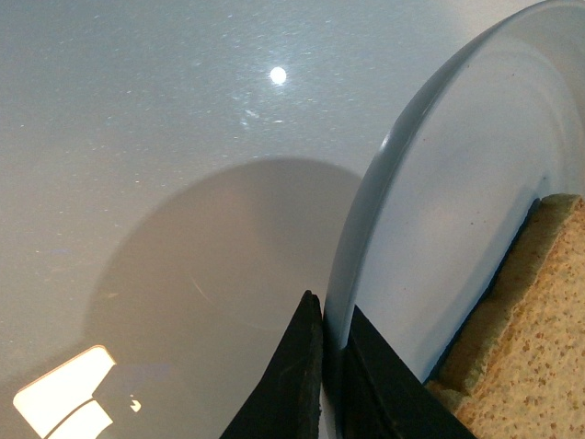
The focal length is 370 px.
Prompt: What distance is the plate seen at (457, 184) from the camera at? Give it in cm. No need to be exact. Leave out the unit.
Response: 13

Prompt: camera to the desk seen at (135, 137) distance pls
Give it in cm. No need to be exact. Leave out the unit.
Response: 20

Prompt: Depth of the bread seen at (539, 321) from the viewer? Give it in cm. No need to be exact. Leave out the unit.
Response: 13

